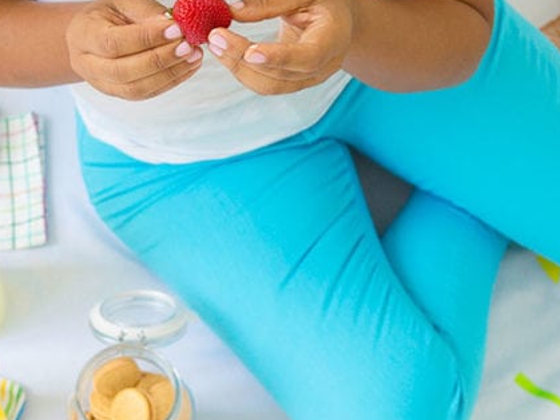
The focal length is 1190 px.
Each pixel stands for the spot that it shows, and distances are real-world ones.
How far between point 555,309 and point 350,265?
284 mm

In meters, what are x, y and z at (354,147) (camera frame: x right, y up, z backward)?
(0.08, 0.07, -1.35)

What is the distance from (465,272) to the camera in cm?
129

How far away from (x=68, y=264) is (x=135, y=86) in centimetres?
53

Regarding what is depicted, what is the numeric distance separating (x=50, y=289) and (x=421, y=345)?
0.42 meters

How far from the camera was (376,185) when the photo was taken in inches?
55.5

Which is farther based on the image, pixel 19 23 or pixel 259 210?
pixel 259 210

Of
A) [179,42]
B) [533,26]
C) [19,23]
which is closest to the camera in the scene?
[179,42]

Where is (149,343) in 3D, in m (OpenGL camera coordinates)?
(-0.14, -0.14, -1.28)

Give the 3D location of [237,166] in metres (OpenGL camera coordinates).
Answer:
(-0.04, 0.04, -1.22)

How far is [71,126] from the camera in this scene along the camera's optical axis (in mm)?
1432

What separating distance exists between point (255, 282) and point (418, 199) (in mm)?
243

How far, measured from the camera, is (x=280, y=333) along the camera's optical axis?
1.20 metres

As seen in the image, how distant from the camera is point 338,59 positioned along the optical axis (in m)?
0.92

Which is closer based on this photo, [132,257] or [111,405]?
[111,405]

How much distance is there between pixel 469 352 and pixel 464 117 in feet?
0.79

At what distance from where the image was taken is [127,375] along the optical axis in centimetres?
114

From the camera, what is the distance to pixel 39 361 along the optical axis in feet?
4.25

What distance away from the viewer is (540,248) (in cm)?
132

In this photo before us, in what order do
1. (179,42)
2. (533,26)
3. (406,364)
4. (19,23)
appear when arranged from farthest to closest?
(533,26), (406,364), (19,23), (179,42)

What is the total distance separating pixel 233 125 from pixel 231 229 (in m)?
0.11

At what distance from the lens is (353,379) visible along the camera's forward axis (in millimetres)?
1187

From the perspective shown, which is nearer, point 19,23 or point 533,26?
point 19,23
